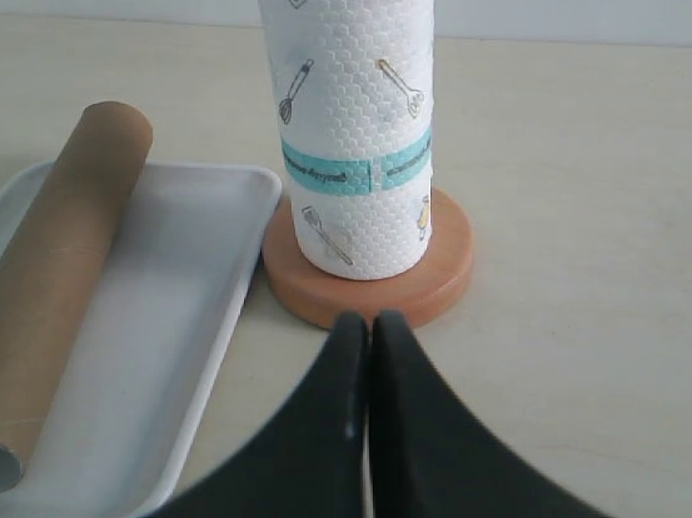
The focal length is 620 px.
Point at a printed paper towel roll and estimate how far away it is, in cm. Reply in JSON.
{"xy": [353, 91], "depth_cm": 25.2}
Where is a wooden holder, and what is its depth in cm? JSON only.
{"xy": [367, 287], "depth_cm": 33.5}
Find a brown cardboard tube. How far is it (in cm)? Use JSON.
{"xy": [45, 262], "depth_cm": 31.4}
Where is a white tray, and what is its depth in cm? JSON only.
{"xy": [178, 319], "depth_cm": 34.5}
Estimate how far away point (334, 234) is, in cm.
31.1
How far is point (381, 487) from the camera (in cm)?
9.2
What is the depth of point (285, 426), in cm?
7.7
